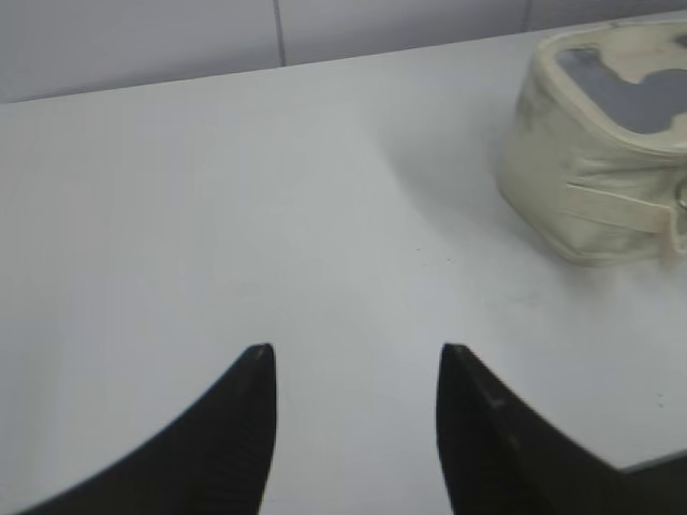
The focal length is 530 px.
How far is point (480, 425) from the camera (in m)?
0.087
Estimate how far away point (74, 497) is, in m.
0.064
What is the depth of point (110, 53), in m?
0.646
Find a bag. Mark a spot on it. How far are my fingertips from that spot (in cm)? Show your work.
Where the fingertips would meet: at (353, 379), depth ≈ 12.0 cm
Bag: at (595, 166), depth ≈ 37.4 cm
Forward = object depth - fingertip depth = 37.4 - 12.0 = 25.4 cm
Right of the fingertips ≈ 17.4 cm
Down from the fingertips ≈ -8.3 cm
Distance = √(forward² + right² + down²) = √(25.4² + 17.4² + (-8.3)²) = 31.9 cm
